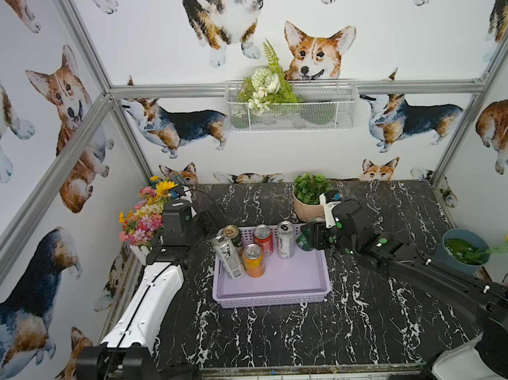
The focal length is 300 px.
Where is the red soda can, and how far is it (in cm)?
(262, 236), 94.3 cm
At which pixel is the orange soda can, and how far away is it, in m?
(253, 258), 0.895 m
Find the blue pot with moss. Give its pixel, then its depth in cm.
(481, 247), 91.5 cm
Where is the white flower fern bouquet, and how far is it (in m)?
(268, 85), 0.789 m
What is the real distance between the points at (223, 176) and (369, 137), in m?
0.60
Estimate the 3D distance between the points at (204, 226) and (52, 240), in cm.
35.5
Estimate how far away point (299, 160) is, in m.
1.20
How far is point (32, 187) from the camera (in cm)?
65.8
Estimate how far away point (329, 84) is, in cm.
94.2
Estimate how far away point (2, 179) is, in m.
0.58
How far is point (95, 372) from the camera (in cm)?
39.9
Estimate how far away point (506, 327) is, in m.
0.42
